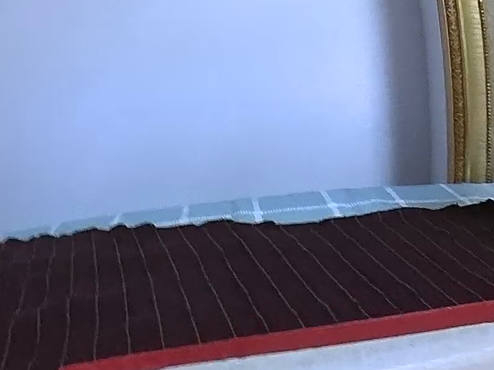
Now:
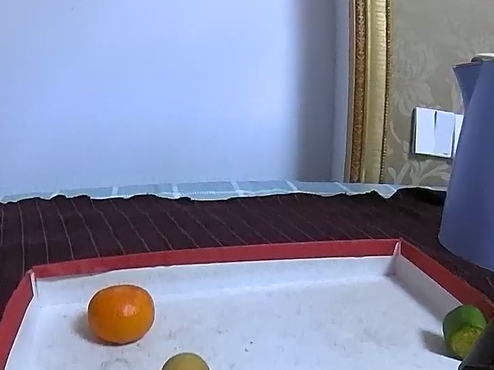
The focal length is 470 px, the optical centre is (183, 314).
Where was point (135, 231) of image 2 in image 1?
[206, 276]
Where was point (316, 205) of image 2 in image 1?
[424, 222]
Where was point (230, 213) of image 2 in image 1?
[322, 241]
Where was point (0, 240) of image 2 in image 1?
[44, 295]
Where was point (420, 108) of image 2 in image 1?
out of view
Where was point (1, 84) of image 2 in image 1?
[51, 94]
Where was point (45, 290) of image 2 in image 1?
out of view
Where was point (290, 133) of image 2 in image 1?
[381, 125]
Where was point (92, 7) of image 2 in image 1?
[140, 0]
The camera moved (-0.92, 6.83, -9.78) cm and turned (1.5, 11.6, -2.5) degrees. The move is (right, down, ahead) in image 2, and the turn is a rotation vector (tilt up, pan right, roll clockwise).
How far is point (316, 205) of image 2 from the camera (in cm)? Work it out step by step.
In image 1: (424, 222)
Lens distortion: too large to triangulate
Depth by eye ≈ 58.3 cm
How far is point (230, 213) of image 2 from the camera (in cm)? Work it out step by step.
In image 1: (322, 241)
Lens distortion: too large to triangulate
Depth by eye ≈ 55.5 cm
